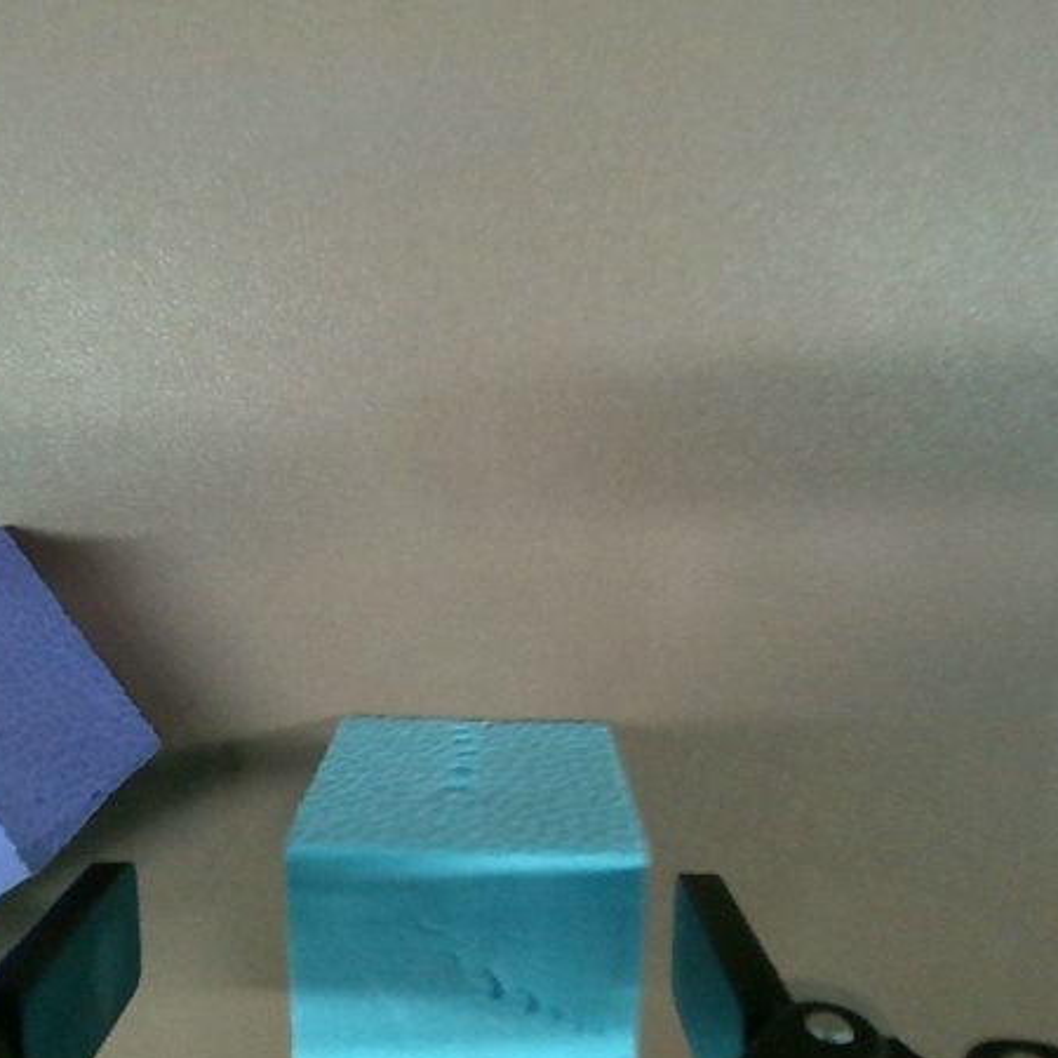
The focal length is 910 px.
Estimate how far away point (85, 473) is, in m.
0.193
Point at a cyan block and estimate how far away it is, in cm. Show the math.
Pixel: (469, 856)
Edge pixels: (290, 922), (643, 922)
Size in the image = 643 - 290 = 353 px
Actual size ≈ 5.6 cm
Depth = focal length · actual size / size in the image = 910 · 5.6 / 353 = 14.4 cm
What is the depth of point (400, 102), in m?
0.175
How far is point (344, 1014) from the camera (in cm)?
14.9
